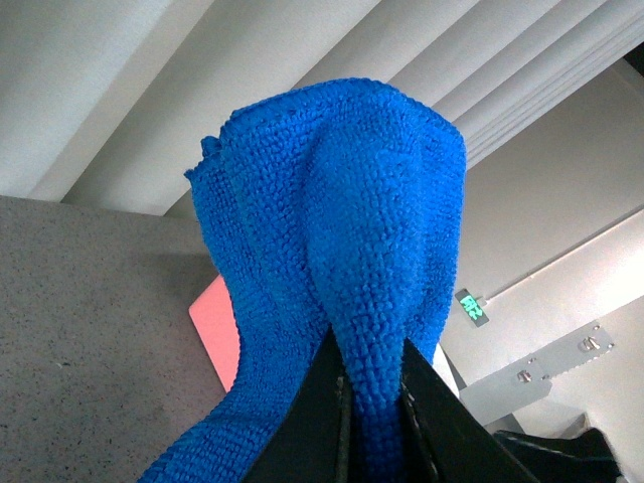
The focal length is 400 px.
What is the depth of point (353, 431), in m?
0.07
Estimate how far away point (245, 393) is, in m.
0.12
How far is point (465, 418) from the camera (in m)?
0.07
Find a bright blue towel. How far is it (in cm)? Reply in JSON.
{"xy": [327, 186], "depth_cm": 9.8}
